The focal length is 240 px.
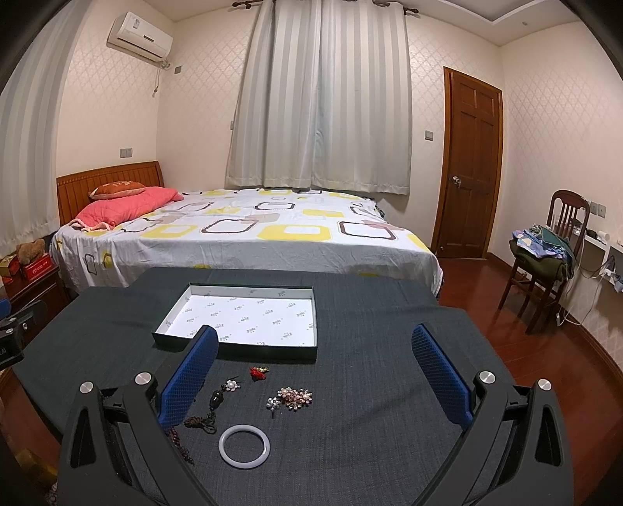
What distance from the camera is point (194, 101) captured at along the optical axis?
1767 mm

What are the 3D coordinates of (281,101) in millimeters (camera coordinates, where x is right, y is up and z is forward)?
(-291, 1387, 1725)

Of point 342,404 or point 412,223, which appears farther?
point 412,223

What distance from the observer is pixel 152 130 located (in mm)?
1786

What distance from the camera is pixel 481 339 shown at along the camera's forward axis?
0.429 m

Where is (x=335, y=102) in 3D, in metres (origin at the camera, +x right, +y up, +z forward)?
(0.178, 1.370, 1.731)

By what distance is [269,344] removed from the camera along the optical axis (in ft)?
1.429

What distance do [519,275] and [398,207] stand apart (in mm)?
1514

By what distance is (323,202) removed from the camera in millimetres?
1556

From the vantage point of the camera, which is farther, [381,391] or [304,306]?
[304,306]

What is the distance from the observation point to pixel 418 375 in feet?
1.183

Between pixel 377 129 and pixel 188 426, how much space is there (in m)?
2.223

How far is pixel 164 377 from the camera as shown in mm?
65

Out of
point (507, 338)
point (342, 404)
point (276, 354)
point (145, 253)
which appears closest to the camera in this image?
point (342, 404)

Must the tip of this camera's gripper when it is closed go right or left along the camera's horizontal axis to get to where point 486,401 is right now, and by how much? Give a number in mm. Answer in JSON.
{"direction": "right", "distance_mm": 53}

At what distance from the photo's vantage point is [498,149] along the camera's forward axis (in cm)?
183.8

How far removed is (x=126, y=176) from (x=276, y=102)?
58.53 inches

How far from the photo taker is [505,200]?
1.959 metres

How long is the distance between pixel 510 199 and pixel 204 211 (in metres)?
2.866

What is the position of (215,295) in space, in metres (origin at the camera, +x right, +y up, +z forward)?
(-0.256, -0.088, 0.575)

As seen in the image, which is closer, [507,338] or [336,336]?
[336,336]

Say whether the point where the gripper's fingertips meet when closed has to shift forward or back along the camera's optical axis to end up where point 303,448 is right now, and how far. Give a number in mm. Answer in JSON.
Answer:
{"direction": "forward", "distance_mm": 114}

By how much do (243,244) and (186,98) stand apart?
7.037ft

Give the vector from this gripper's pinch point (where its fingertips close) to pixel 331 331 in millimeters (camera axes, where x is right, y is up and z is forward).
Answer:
(35, -110, 357)

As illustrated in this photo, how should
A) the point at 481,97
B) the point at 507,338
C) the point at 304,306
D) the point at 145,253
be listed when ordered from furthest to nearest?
the point at 481,97
the point at 507,338
the point at 145,253
the point at 304,306

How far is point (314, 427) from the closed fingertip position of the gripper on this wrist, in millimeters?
247

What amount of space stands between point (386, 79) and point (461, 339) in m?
2.188
